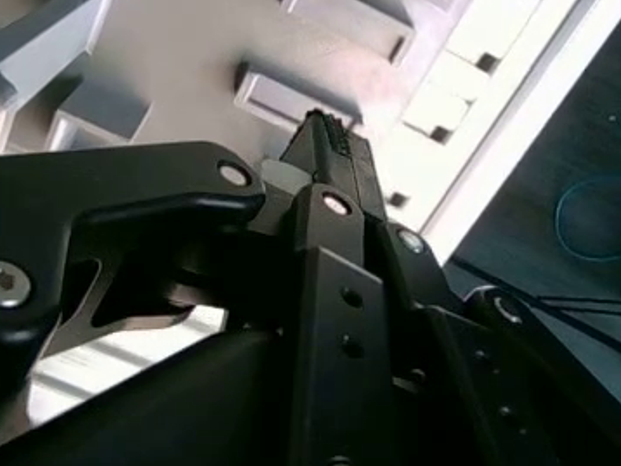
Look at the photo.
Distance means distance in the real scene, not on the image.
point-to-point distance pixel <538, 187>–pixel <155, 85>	1083 mm
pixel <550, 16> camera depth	303 mm
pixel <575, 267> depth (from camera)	1370 mm
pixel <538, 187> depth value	1276 mm
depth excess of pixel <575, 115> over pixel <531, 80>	886 mm
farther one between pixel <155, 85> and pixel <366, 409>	Pixel <155, 85>
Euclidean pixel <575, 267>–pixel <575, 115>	323 mm
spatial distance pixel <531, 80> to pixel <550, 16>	30 mm
